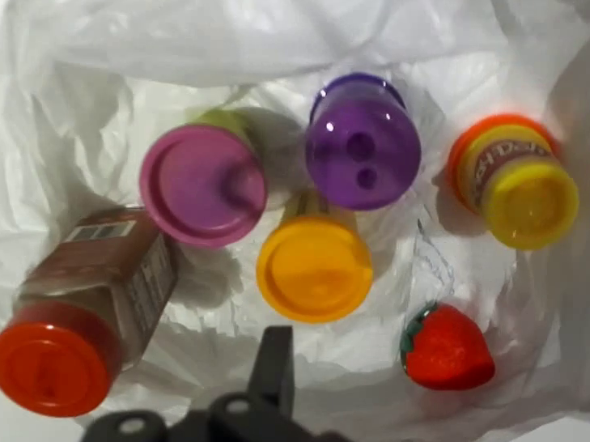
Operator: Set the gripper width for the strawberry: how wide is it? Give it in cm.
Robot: 4.4cm.
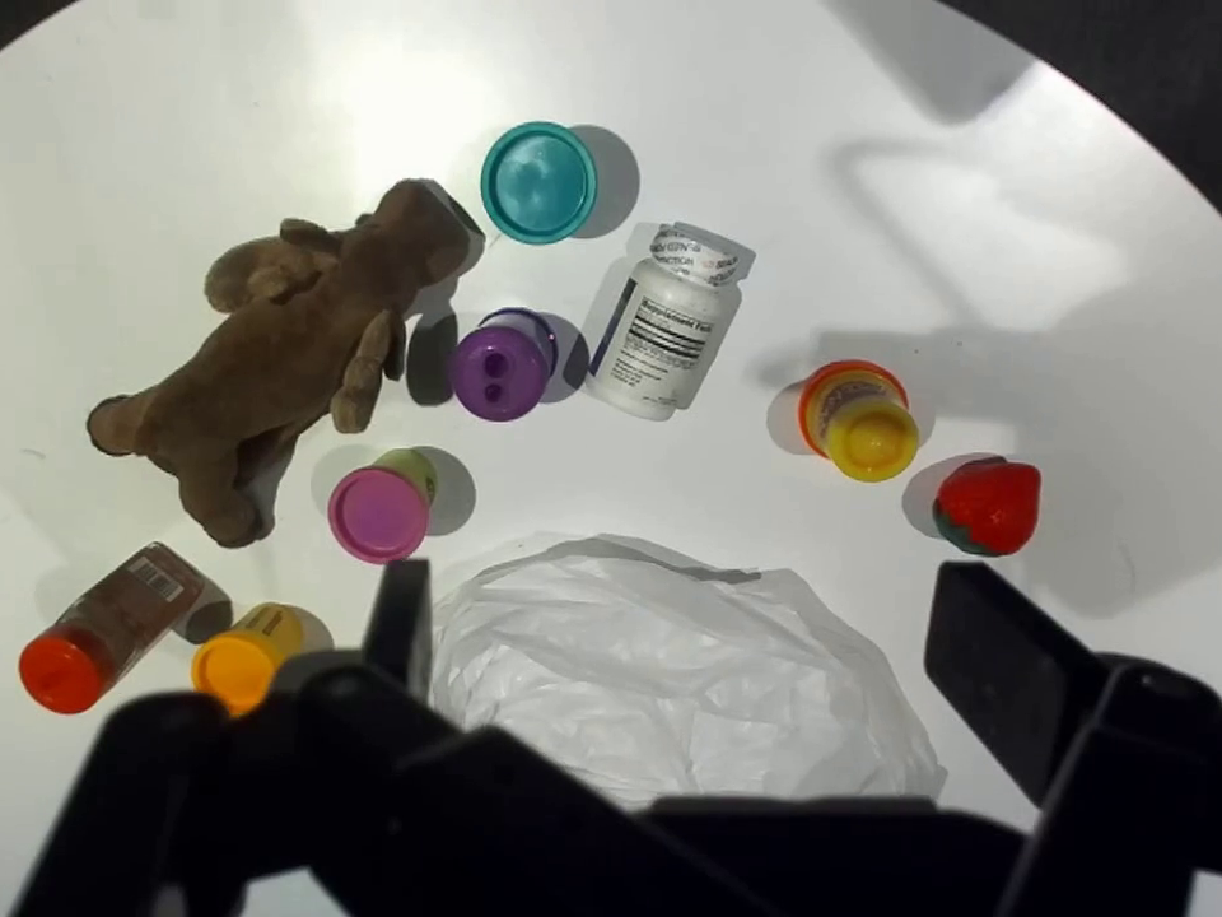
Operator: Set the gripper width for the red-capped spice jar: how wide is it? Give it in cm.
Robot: 4.3cm.
